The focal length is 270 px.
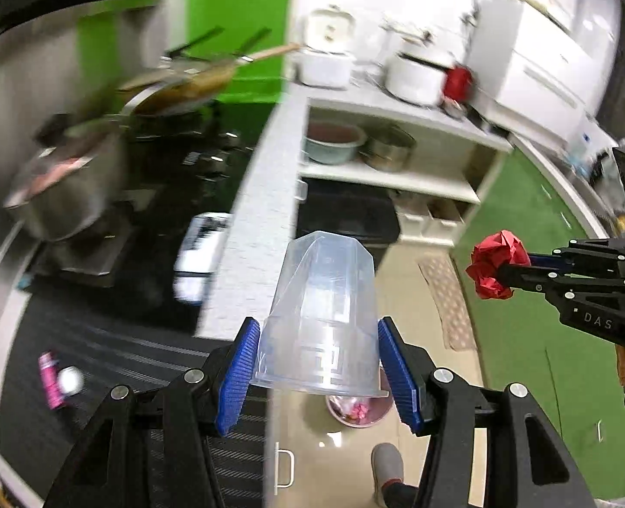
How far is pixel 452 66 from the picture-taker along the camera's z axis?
0.761 m

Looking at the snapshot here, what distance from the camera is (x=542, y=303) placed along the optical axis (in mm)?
698

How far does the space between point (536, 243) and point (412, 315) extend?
669mm

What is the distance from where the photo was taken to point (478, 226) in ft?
3.847

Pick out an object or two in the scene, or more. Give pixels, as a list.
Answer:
- clear plastic cup (322,312)

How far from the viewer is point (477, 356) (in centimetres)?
105.0

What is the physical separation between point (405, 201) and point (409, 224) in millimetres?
141

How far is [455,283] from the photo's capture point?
4.367 ft

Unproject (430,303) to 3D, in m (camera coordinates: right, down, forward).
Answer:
(0.597, 0.251, 1.236)

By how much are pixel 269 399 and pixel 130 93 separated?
2.056 feet

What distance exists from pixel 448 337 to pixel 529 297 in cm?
45.6

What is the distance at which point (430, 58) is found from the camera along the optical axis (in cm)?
73.7

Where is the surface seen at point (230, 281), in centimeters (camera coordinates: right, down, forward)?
(-10.1, 3.3, 31.5)

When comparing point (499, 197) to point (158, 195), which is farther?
point (499, 197)

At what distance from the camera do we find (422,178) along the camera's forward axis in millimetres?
1199

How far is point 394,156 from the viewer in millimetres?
1121

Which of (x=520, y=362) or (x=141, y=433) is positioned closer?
(x=141, y=433)

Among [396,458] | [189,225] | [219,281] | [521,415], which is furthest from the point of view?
[396,458]
